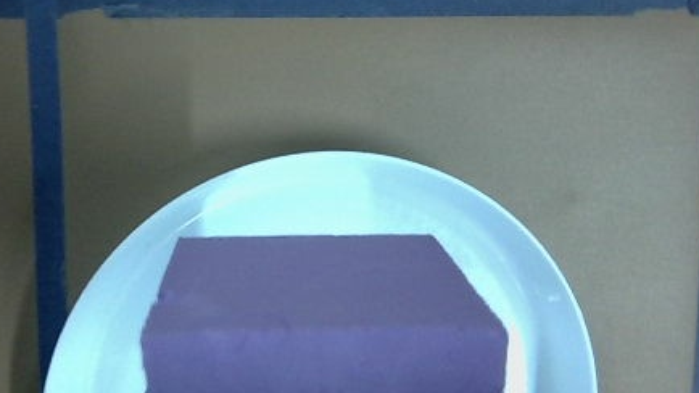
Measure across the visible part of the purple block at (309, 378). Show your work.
True span ≈ 5.9 cm
Edge pixels: (147, 378), (503, 378)
Span in pixels = 503 - 147 = 356 px
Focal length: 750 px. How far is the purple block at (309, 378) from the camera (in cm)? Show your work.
Depth = focal length × true span / span in pixels = 750 × 5.9 / 356 = 12.4 cm
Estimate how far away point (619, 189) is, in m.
0.272
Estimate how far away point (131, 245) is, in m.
0.242
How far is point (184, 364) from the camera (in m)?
0.122
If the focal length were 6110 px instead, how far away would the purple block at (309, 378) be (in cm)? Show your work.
Depth = focal length × true span / span in pixels = 6110 × 5.9 / 356 = 101.3 cm
